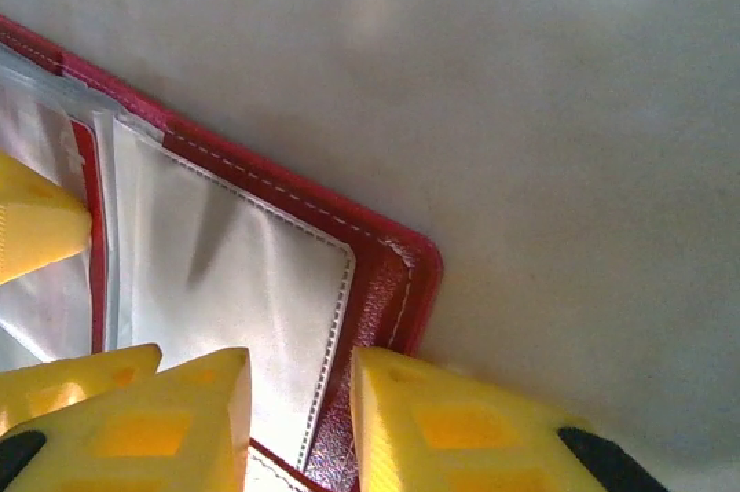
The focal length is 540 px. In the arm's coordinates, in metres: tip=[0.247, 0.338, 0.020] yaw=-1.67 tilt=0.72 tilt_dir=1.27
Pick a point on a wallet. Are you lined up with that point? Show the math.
Wallet: at (219, 249)
Where the gripper would land if lowered straight down: (325, 356)
Error right in the image ≈ -0.026 m
Error up in the image ≈ 0.013 m
Image right, in the arm's axes = (cos(yaw), sin(yaw)) = (cos(-1.67), sin(-1.67)) = (-0.099, -0.995)
Image up, in the arm's axes = (-sin(yaw), cos(yaw)) = (0.995, -0.099)
Move = error right × image right + error up × image up = -0.026 × (-0.099, -0.995) + 0.013 × (0.995, -0.099) = (0.016, 0.025) m
Goal = tip + move = (0.247, 0.338) + (0.016, 0.025) = (0.263, 0.363) m
Length of the move = √(0.016² + 0.025²) = 0.030 m
Lined up (within 0.02 m)? 0.030 ≥ 0.02, so no
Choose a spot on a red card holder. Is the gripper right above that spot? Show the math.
Red card holder: at (396, 279)
Where the gripper would land if lowered straight down: (325, 356)
Error right in the image ≈ 0.012 m
Error up in the image ≈ 0.019 m
Image right, in the arm's axes = (cos(yaw), sin(yaw)) = (cos(-1.67), sin(-1.67)) = (-0.099, -0.995)
Image up, in the arm's axes = (-sin(yaw), cos(yaw)) = (0.995, -0.099)
Move = error right × image right + error up × image up = 0.012 × (-0.099, -0.995) + 0.019 × (0.995, -0.099) = (0.018, -0.014) m
Goal = tip + move = (0.247, 0.338) + (0.018, -0.014) = (0.265, 0.324) m
Length of the move = √(0.018² + (-0.014)²) = 0.023 m
Lined up (within 0.02 m)? 0.023 ≥ 0.02, so no
